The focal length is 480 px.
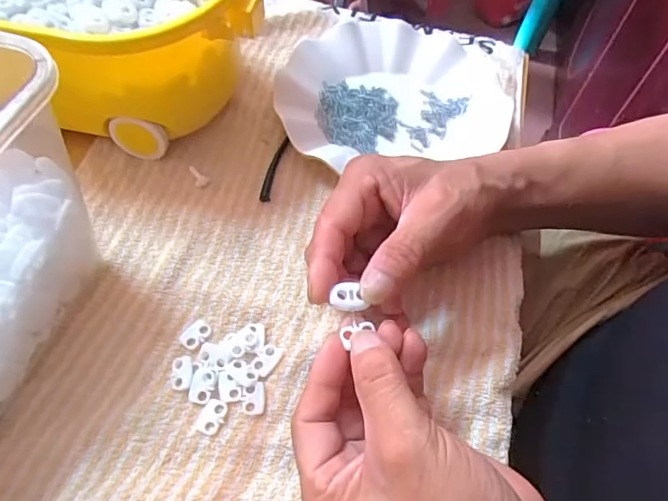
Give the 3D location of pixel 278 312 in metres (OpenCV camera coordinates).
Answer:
(-0.035, 0.039, 0.298)

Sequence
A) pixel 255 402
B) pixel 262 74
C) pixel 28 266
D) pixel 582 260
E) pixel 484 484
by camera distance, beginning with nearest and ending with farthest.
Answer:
pixel 484 484
pixel 28 266
pixel 255 402
pixel 582 260
pixel 262 74

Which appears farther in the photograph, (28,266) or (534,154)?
(534,154)

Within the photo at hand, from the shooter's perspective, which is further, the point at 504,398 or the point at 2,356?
the point at 504,398

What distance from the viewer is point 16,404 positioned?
0.859ft

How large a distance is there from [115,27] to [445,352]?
0.295 m

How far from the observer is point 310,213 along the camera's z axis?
0.341 metres

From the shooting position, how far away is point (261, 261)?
31.9cm

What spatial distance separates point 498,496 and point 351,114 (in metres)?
0.292

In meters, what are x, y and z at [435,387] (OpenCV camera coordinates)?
(0.059, 0.081, 0.281)

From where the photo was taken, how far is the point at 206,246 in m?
0.321

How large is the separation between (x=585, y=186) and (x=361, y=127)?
0.168m

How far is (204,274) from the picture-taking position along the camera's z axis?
1.018 ft

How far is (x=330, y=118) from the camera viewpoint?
381mm

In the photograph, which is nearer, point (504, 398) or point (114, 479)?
point (114, 479)

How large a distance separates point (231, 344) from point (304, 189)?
0.129 meters

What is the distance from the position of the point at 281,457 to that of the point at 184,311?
0.347 feet

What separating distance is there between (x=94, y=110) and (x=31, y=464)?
0.215m

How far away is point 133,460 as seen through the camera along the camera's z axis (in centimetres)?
25.1

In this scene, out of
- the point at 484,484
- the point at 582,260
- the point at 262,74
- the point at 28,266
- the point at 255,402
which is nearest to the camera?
the point at 484,484

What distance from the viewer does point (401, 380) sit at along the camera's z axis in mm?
205

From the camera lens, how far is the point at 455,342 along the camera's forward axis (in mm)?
293

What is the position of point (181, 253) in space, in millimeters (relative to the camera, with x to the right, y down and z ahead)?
(-101, 2, 315)
